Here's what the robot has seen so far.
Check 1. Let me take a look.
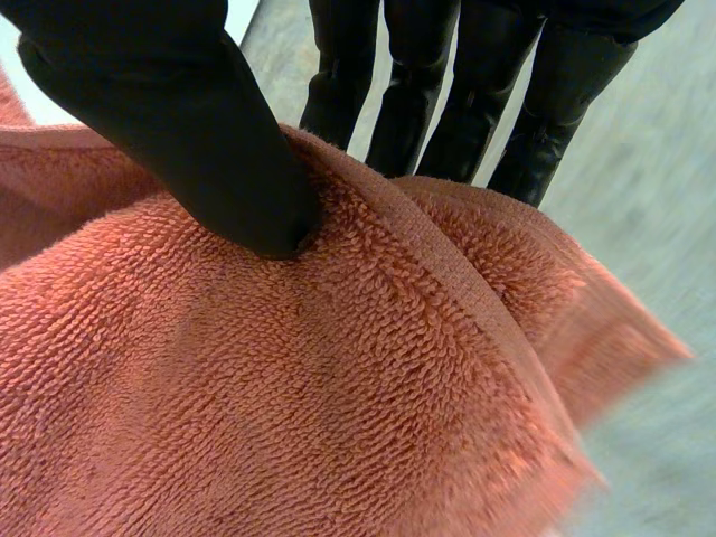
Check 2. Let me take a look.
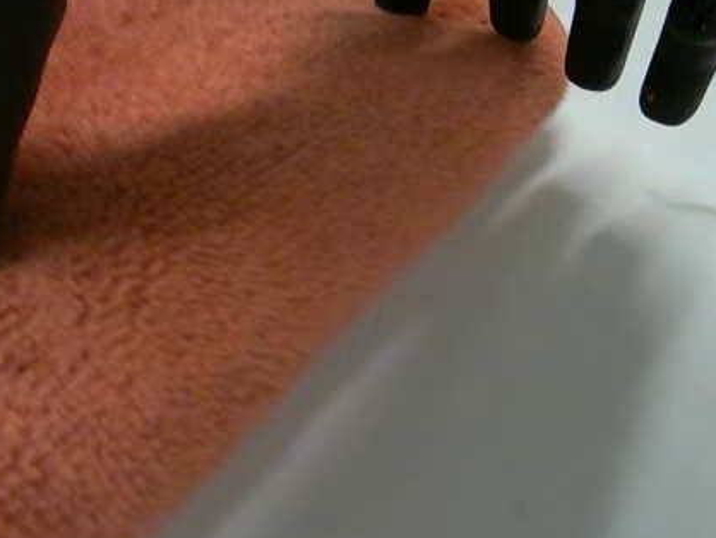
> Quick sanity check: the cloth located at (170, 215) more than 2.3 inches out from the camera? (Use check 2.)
yes
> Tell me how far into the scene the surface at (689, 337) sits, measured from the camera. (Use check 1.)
20.0 inches
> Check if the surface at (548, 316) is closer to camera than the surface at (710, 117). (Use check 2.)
yes
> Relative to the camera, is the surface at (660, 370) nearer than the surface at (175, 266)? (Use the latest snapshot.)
no
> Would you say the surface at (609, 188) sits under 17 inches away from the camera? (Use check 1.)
no
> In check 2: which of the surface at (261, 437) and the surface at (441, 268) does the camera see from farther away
the surface at (441, 268)
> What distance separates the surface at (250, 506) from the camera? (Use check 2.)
4.5 inches
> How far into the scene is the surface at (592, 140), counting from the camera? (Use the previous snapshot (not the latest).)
22.4 inches
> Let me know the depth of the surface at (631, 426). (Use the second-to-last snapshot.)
21.0 inches
